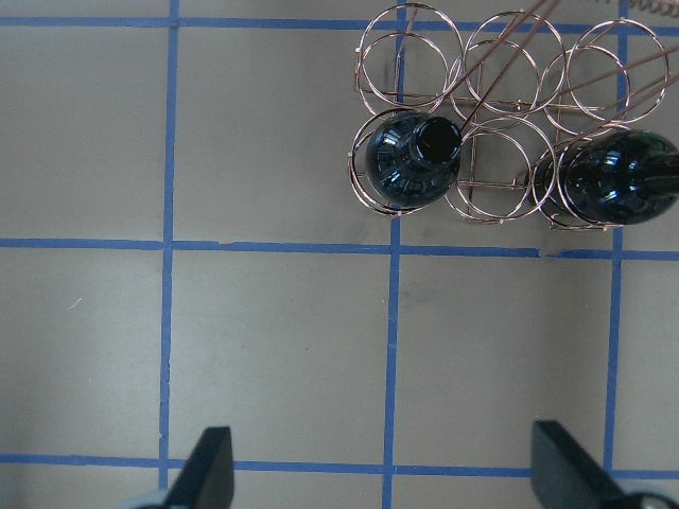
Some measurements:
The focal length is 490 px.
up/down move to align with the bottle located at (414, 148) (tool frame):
up: 11 centimetres
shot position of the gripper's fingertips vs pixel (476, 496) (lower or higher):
higher
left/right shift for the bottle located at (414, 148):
right: 3 centimetres
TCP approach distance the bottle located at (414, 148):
12 centimetres
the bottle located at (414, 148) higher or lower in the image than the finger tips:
higher
